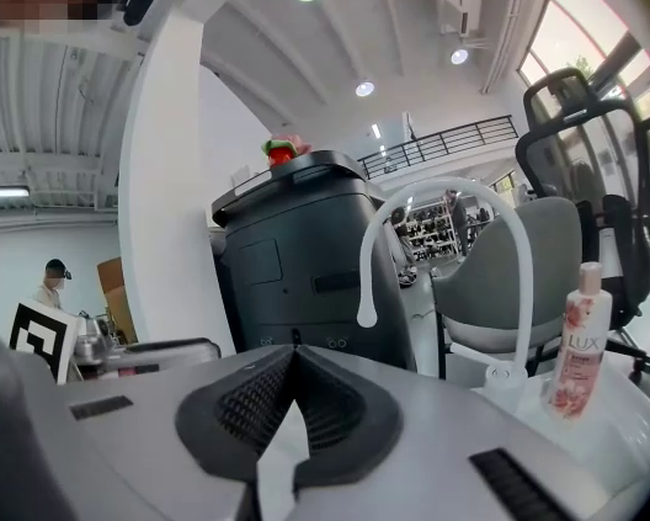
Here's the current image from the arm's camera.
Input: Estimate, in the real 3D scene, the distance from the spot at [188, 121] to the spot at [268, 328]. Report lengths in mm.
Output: 795 mm.
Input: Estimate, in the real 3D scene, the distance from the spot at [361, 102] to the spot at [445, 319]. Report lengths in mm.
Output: 6046 mm.
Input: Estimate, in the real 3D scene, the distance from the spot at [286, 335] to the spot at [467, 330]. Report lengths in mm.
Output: 538 mm.
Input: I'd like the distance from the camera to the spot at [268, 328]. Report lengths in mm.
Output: 538 mm.
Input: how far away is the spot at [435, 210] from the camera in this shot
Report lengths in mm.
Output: 5106 mm.
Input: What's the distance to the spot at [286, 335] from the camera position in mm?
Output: 516 mm.
